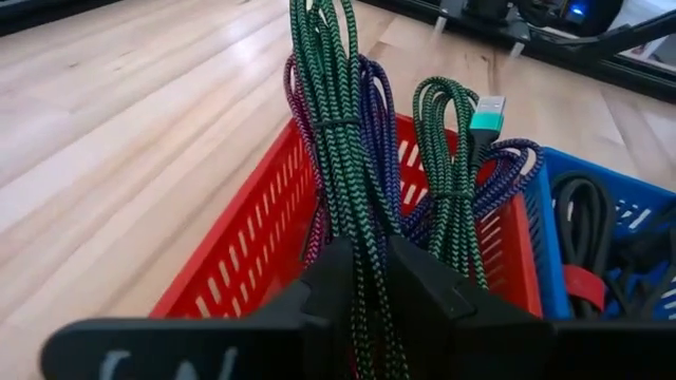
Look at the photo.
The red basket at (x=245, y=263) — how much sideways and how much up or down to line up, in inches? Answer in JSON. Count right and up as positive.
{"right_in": -2, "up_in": -1}
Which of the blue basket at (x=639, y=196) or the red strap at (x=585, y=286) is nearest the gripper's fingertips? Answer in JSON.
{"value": "red strap"}
